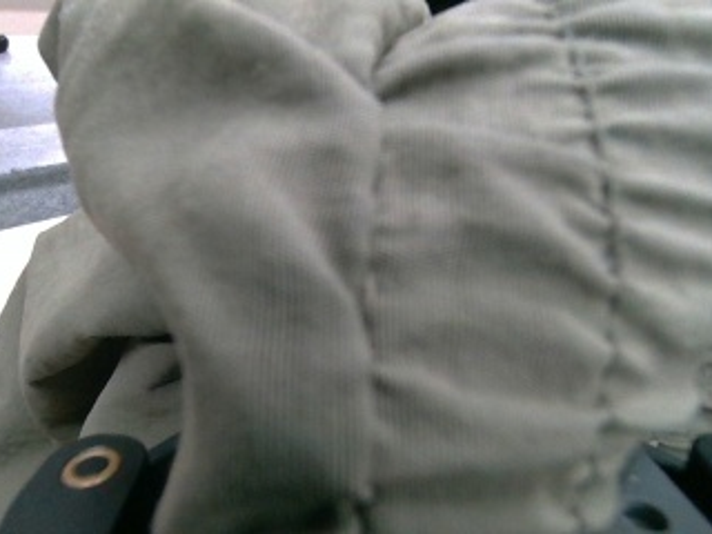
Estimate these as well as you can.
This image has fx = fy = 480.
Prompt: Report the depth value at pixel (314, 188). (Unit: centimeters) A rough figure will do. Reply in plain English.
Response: Looks like 6 cm.

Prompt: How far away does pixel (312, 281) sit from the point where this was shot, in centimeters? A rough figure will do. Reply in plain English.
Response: 6 cm or so.

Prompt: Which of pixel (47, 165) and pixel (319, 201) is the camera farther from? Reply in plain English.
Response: It's pixel (47, 165).

